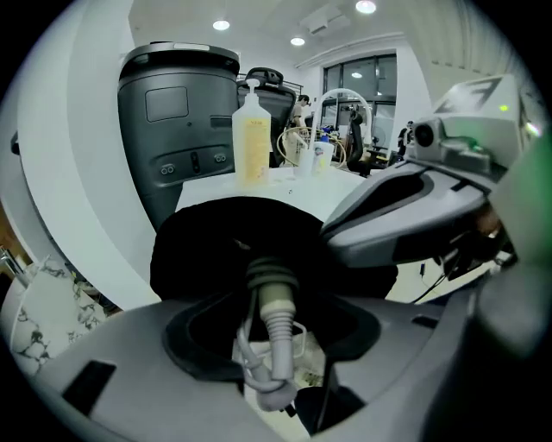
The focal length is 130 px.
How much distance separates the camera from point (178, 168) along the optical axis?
0.424 meters

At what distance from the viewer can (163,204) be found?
0.434 metres

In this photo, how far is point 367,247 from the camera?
0.199 feet

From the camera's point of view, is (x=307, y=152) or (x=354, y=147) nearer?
(x=307, y=152)

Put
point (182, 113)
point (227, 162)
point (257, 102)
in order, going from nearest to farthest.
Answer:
point (257, 102) → point (182, 113) → point (227, 162)

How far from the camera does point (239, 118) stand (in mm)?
276

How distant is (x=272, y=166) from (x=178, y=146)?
836 mm

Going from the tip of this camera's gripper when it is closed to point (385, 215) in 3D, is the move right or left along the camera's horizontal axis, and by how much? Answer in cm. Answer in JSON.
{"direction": "right", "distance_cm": 5.4}

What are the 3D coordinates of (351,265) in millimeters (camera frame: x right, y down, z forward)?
(45, 27, 70)

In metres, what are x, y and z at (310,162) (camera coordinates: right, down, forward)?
(0.131, -0.229, 0.480)

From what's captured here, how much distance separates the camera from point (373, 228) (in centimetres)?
6.2

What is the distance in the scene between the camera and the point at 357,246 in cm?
6.4

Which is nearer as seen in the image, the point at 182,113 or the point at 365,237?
the point at 365,237

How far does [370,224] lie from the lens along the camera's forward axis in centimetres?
6.5

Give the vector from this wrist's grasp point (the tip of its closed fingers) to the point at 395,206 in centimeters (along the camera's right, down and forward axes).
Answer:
(6.1, -6.2, -5.0)

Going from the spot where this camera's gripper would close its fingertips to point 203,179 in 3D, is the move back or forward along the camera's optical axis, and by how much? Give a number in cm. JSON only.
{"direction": "forward", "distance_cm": 29.0}

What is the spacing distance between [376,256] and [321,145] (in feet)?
1.682

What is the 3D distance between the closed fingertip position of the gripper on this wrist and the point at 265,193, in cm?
32.5

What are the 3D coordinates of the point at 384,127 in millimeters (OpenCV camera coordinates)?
(3189, -2778, 2703)

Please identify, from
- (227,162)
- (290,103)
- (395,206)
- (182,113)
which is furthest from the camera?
(290,103)

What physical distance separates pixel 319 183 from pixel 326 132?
214 millimetres

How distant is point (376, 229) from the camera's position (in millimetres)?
60

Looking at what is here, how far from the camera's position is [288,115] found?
958 mm

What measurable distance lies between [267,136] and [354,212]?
0.349 metres

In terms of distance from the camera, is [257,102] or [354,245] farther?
[257,102]

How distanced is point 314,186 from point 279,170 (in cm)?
17.0

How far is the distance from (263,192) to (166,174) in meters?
0.397
